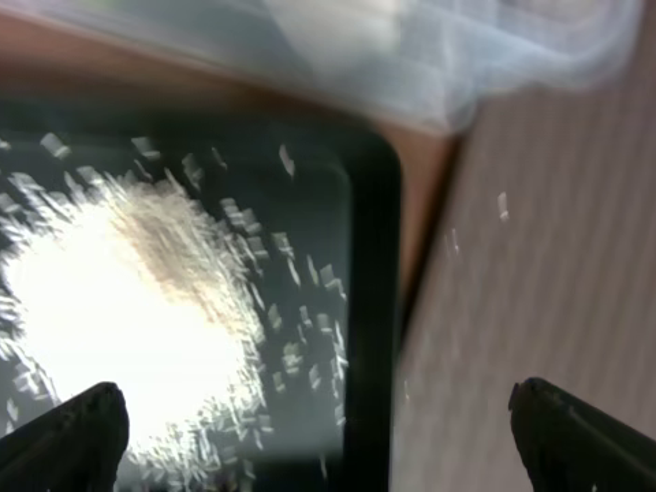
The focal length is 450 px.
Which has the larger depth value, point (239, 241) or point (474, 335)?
point (474, 335)
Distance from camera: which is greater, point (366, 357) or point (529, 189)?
point (529, 189)
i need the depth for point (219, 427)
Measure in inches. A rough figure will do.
8 in
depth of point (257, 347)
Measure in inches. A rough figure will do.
8 in
